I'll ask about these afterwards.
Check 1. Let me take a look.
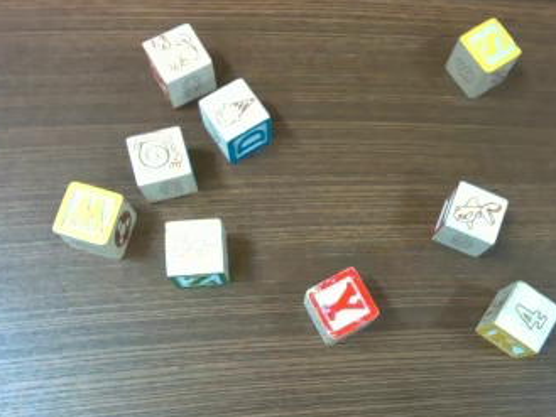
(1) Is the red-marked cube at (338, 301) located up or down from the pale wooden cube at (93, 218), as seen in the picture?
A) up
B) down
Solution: B) down
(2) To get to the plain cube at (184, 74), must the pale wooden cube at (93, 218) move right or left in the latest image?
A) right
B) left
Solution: A) right
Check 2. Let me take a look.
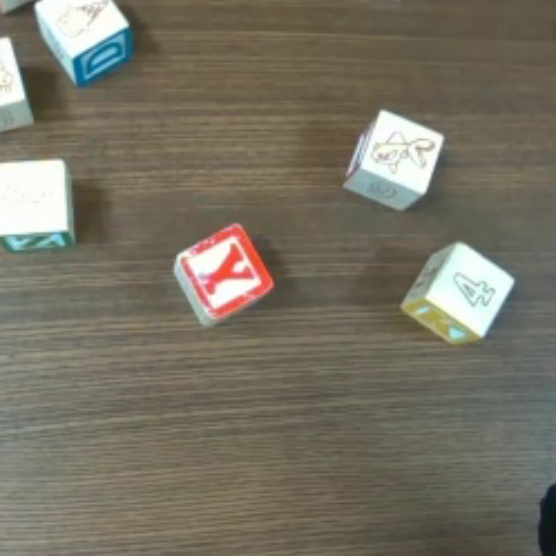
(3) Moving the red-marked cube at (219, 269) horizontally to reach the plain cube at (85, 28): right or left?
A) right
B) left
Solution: B) left
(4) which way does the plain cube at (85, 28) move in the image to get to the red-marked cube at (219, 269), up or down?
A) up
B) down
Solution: B) down
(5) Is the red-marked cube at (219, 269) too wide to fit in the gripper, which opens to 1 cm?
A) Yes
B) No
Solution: A) Yes
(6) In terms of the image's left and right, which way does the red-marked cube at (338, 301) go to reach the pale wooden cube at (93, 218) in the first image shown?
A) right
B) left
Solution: B) left
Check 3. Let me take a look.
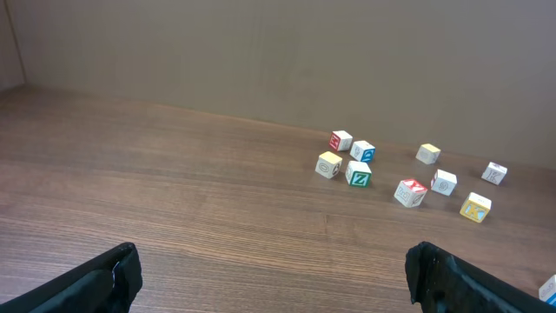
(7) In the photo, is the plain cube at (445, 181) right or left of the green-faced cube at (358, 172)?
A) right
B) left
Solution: A) right
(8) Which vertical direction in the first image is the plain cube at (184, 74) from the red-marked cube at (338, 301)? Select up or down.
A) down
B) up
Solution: B) up
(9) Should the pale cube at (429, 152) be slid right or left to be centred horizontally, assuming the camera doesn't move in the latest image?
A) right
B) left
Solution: B) left
